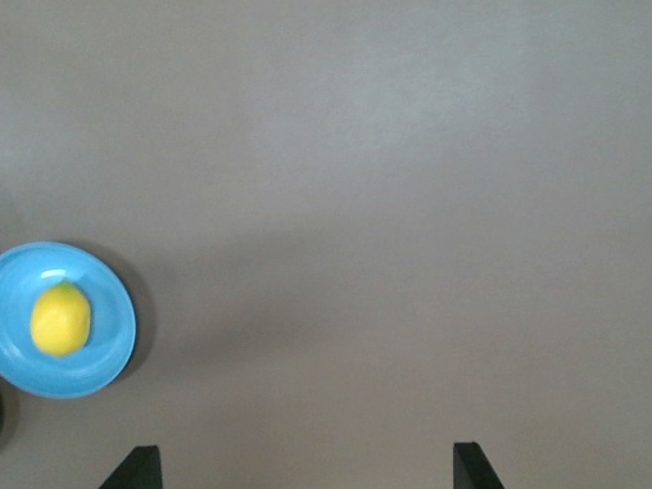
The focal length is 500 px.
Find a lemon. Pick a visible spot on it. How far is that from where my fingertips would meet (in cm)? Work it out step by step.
Where the fingertips would meet: pixel (309, 451), depth ≈ 16.4 cm
Lemon: pixel (60, 316), depth ≈ 57.4 cm
Ahead = object depth − fingertip depth = 57.4 − 16.4 = 41.0 cm
Right of the fingertips ≈ -31.6 cm
Down from the fingertips ≈ -0.6 cm
Total distance = √(ahead² + right² + down²) = √(41.0² + (-31.6)² + (-0.6)²) = 51.8 cm
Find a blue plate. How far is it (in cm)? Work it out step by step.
Position in the image: (9, 288)
Edge pixels: (53, 243), (53, 397)
Span in the image = 397 − 243 = 154 px
True span ≈ 20.1 cm
Distance = focal length × true span ÷ span in the image = 500 × 20.1 ÷ 154 = 65.3 cm
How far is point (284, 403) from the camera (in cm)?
66.2
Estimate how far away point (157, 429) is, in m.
0.67
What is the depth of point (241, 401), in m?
0.66
